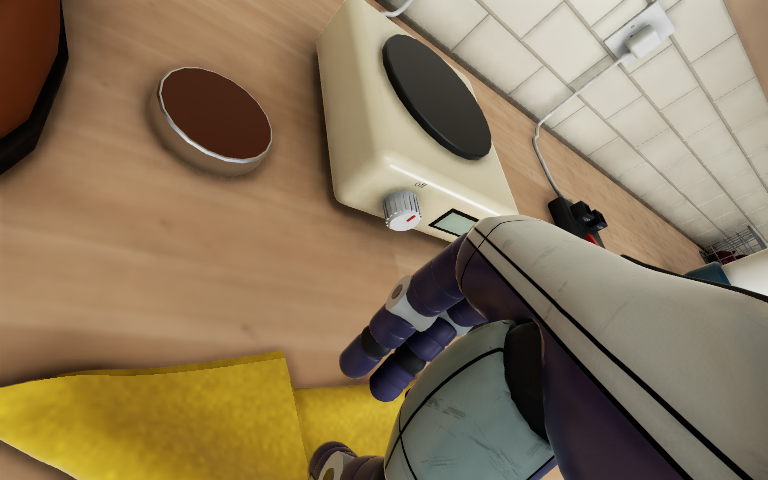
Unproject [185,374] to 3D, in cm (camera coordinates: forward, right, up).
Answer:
(18.6, -8.6, -5.8)

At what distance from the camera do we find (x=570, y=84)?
0.75m

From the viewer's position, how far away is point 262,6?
0.37 m

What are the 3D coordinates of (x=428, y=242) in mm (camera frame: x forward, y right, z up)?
(368, 38, -2)

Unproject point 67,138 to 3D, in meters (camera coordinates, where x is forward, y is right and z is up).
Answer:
(0.204, -0.151, 0.048)

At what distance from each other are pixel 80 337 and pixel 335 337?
0.411 ft

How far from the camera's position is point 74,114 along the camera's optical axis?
0.21 m

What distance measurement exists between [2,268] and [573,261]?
0.20m

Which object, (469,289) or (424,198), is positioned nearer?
(469,289)

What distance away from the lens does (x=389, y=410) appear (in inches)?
9.82

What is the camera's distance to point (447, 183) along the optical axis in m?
0.30

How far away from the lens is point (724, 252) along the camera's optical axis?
53.77 inches

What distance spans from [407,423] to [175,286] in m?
0.16

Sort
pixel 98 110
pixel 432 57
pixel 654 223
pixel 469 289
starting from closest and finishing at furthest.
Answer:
pixel 469 289 < pixel 98 110 < pixel 432 57 < pixel 654 223

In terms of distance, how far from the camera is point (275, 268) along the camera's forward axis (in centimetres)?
24.9

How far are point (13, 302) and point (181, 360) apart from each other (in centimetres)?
6.5

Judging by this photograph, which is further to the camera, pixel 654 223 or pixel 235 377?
pixel 654 223

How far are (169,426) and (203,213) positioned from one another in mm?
111

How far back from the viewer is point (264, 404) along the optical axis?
202 mm

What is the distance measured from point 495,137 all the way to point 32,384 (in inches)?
22.71

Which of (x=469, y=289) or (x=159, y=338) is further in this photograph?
(x=159, y=338)

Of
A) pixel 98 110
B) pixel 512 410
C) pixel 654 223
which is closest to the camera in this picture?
pixel 512 410

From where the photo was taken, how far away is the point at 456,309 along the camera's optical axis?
6.53 inches
